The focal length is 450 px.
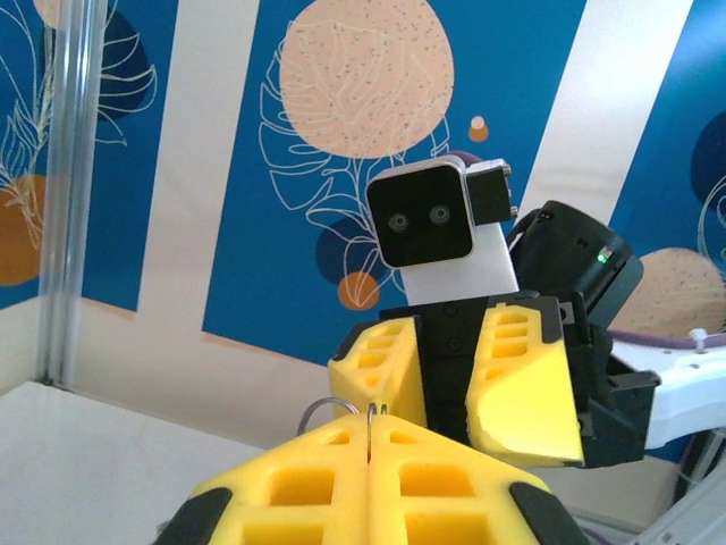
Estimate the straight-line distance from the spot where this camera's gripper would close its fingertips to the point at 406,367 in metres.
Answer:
0.064

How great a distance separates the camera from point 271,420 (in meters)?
0.736

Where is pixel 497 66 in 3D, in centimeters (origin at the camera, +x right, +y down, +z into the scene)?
(17.6, -27.1, 58.5)

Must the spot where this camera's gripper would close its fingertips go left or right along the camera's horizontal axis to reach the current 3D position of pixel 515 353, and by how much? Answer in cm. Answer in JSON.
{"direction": "right", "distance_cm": 4.5}

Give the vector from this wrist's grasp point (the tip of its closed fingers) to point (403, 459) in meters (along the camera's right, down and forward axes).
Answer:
(0.005, -0.005, -0.022)

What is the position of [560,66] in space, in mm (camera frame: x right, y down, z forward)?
(257, -268, 577)

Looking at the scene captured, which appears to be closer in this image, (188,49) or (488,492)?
(488,492)

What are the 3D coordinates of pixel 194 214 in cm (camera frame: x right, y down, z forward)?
(-25.6, -8.7, 67.3)

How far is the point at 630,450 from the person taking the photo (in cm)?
25.7

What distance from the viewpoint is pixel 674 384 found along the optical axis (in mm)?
275

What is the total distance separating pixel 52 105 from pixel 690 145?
86.9 centimetres

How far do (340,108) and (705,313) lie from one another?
59.0 cm

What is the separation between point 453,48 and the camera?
58.6 centimetres

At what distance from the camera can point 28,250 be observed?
0.645 meters

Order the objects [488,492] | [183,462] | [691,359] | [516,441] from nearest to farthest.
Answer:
[488,492] < [516,441] < [691,359] < [183,462]

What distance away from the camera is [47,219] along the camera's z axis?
25.99 inches

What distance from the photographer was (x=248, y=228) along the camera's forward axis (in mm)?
670

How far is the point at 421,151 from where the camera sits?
619 mm

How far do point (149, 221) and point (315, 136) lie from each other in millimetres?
291

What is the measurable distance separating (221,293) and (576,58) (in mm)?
600

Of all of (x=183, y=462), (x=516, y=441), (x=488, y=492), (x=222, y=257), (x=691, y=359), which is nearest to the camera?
(x=488, y=492)

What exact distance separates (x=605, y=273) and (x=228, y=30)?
0.590 meters

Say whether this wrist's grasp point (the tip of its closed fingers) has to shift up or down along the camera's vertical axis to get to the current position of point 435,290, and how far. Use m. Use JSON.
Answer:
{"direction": "up", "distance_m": 0.026}

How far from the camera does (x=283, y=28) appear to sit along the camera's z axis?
0.603m

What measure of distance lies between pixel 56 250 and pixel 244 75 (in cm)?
39.5

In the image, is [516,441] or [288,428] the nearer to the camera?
[516,441]

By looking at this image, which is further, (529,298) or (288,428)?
(288,428)
